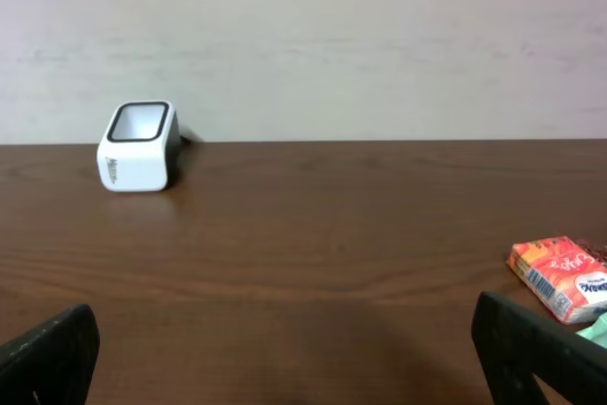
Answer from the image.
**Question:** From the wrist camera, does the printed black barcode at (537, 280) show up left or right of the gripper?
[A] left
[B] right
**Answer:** [B] right

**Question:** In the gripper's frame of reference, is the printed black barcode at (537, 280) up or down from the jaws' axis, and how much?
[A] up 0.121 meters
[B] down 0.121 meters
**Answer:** [B] down 0.121 meters

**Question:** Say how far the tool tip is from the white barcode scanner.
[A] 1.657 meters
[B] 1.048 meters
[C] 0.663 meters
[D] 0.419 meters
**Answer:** [D] 0.419 meters

